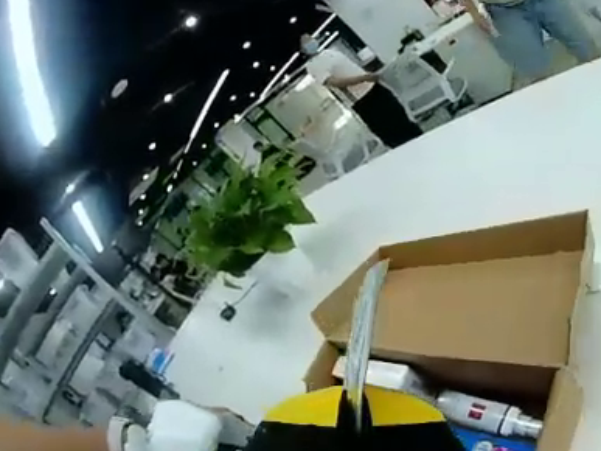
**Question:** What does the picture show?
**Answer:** A tilted view of an office shows a gripper over an open cardboard box on a white table, with a green plant and people in the background.

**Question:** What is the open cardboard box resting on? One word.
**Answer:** Table

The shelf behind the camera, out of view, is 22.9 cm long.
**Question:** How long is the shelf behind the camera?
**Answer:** 22.9 cm

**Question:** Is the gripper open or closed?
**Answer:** The gripper looks closed.

**Question:** Depth of the potted plant at (x=239, y=213) from the viewer (millimeters)? Number only.
**Answer:** 721

